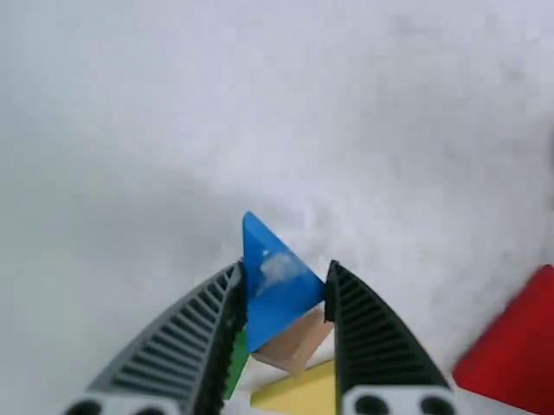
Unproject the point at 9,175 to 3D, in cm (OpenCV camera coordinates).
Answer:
(-9.4, -1.2, 13.7)

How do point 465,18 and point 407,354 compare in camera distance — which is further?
point 465,18

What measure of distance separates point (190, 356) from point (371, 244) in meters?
0.088

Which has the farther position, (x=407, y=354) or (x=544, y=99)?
(x=544, y=99)

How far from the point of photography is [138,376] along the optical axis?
8.2 cm

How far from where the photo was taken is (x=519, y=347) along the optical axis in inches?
6.90

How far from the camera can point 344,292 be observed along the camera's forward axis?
11.1cm

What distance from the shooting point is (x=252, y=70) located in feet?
0.401

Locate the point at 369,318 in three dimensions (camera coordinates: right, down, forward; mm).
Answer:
(23, 28, 99)

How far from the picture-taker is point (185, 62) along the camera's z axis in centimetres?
12.1

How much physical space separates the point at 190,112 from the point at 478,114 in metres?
0.095

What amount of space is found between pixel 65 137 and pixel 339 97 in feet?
0.302

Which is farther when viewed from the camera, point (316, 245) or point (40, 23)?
point (316, 245)

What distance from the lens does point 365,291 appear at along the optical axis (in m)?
0.109

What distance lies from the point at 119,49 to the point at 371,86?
0.259 feet

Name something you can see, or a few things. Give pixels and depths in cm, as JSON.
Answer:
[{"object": "small light-blue triangle", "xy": [274, 281], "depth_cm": 12.0}]

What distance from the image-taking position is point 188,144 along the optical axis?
0.437 ft

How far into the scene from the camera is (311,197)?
0.143m
